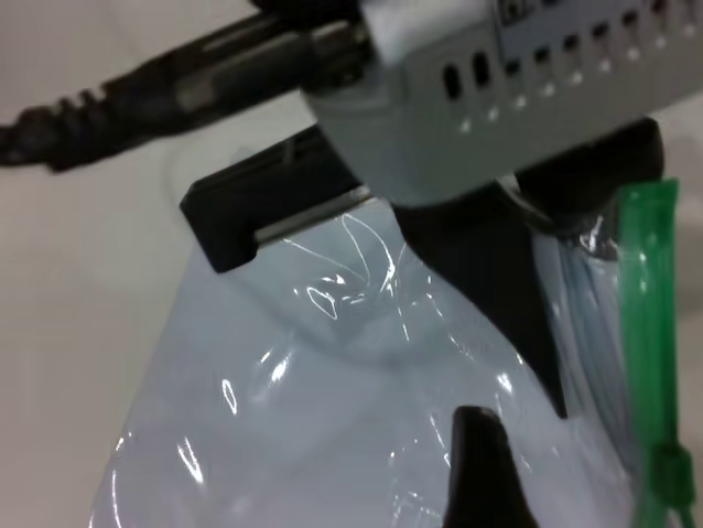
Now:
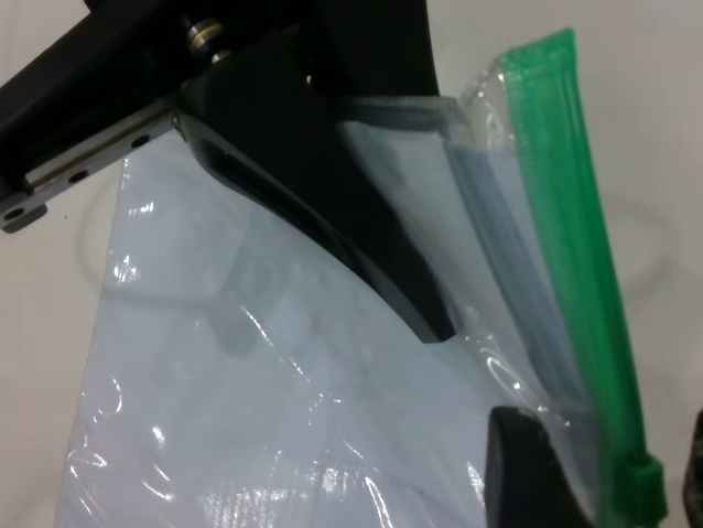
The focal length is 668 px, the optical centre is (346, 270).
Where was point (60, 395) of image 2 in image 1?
[147, 301]
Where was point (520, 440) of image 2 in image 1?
on the gripper
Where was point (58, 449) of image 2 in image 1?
[145, 357]
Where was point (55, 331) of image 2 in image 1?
[142, 233]
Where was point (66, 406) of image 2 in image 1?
[154, 313]
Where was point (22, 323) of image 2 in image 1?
[106, 219]
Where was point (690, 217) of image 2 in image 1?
out of view
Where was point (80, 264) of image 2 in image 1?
[171, 163]
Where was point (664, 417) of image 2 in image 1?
out of view
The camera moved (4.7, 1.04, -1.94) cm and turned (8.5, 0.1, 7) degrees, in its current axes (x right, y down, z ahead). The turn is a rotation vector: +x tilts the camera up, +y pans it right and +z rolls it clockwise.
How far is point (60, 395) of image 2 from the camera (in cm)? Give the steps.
In image 1: (147, 301)
Lens distortion: small
Without the rotation = (147, 301) rotated by (-8.5, -0.1, -7) degrees = (153, 426)
Shift in x = 153 - 60 = 93 px
Pixels from centre = 153 - 346 = -193 px
Depth = (focal length * move right - pixels from centre * move ahead) / shift = (668 * 4.7 - (-193) * (-1.94)) / 93 = (3139.6 - 374.42) / 93 = 2765.18 / 93 = 29.7 cm
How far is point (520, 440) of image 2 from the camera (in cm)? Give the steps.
In image 1: it moves with the camera, so can't triangulate
Depth by eye ~ 10.9 cm
